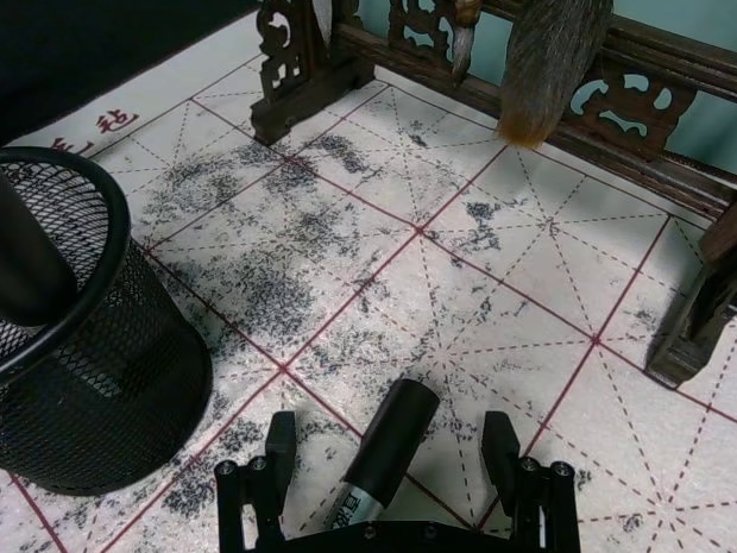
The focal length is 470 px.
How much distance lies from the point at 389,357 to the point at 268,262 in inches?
3.06

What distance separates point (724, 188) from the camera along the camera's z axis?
0.581ft

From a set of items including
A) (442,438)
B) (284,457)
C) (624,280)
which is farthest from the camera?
(624,280)

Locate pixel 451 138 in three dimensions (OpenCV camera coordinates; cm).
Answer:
(5.0, -8.4, 28.5)

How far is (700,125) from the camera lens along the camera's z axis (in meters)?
0.27

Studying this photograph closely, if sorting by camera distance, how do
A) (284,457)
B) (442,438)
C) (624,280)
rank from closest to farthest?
(284,457), (442,438), (624,280)

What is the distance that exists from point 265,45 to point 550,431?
0.764ft

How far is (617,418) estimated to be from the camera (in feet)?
0.61

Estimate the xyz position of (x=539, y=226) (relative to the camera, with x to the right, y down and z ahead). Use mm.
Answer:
(89, -26, 243)

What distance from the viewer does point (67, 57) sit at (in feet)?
1.14

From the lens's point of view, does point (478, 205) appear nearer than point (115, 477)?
No

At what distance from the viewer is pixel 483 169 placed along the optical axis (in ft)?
0.88

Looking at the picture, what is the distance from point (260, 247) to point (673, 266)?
0.670ft

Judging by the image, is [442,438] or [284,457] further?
[442,438]

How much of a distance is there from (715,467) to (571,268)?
0.322ft

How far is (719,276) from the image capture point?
0.19 meters

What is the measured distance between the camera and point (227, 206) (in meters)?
0.25

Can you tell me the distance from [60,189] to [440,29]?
0.560 ft

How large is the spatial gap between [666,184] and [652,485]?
0.12m

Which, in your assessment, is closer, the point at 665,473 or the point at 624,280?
the point at 665,473

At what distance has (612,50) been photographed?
16.7cm

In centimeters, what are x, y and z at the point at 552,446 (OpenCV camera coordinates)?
(7.1, 6.6, 17.9)

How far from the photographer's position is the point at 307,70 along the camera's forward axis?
0.28 m
